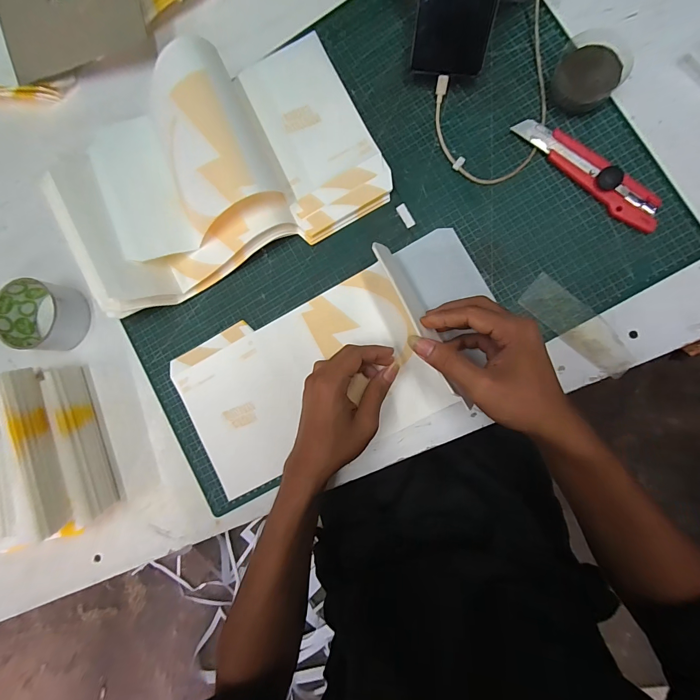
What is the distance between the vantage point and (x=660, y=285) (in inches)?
13.50

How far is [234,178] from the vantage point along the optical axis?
1.111 ft

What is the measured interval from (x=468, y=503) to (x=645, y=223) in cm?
35.0

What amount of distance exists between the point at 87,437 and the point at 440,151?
51.8 centimetres

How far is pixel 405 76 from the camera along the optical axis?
1.269 feet

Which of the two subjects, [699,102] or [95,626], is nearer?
[699,102]

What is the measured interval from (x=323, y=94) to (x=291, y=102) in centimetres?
3.6

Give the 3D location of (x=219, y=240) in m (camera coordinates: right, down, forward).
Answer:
(-0.142, -0.118, 0.372)

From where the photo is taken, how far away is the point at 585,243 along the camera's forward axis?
0.354m

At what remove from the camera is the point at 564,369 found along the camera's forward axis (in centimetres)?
35.3

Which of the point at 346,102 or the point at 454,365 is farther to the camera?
the point at 346,102

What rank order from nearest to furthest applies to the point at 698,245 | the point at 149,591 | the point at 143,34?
the point at 698,245 < the point at 143,34 < the point at 149,591

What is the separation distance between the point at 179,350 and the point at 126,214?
160mm

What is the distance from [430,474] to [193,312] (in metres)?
0.352

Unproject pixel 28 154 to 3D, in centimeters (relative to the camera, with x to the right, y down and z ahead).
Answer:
(-43.2, -26.3, 46.1)

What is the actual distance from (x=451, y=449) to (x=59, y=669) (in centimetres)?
176.2

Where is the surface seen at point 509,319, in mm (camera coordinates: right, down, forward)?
(126, -24, 270)

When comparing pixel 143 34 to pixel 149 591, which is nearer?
pixel 143 34

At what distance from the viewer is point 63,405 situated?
0.387 metres

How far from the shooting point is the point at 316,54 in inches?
15.03

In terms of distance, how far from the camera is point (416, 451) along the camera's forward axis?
36.8 centimetres

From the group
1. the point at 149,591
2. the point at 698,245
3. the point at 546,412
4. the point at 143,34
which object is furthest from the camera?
the point at 149,591

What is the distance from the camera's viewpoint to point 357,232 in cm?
38.0
